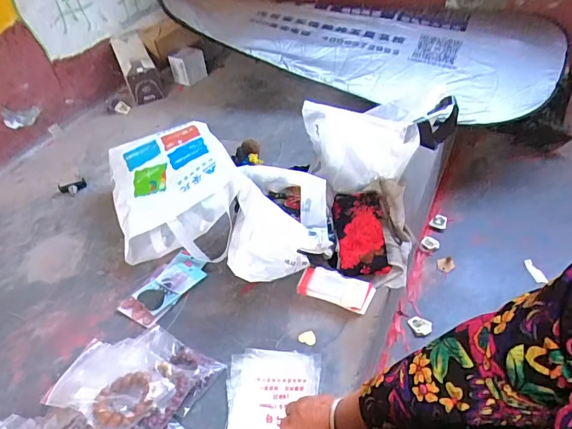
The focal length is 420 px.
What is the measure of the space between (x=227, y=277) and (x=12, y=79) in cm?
95.8

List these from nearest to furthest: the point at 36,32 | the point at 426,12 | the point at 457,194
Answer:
1. the point at 457,194
2. the point at 36,32
3. the point at 426,12

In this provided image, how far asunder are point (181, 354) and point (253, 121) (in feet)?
2.53

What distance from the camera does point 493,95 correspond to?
1.30 metres

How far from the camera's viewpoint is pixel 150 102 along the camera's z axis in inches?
62.26

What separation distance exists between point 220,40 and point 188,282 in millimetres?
956

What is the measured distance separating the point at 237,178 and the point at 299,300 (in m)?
0.29

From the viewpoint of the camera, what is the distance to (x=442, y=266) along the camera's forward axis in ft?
3.58

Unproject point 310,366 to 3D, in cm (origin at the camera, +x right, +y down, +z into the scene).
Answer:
(4.2, 25.5, 69.8)

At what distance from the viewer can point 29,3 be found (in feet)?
4.59

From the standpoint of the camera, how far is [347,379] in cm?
68.6

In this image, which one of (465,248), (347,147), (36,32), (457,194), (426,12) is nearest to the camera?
(347,147)

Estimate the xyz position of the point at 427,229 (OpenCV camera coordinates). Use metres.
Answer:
(0.398, 0.044, 1.192)

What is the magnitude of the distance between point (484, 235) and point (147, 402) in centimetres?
93.8

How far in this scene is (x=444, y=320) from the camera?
97.0 cm

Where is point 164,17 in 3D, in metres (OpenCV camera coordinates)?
(-0.409, -0.659, 1.477)

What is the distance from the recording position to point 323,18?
1612mm

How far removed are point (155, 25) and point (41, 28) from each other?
0.37m

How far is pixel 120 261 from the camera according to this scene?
0.94 metres

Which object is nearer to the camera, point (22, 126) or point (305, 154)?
point (305, 154)

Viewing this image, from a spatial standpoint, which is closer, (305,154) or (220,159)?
(220,159)

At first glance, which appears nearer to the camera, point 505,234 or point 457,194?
point 505,234

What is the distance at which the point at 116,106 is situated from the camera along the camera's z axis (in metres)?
1.51
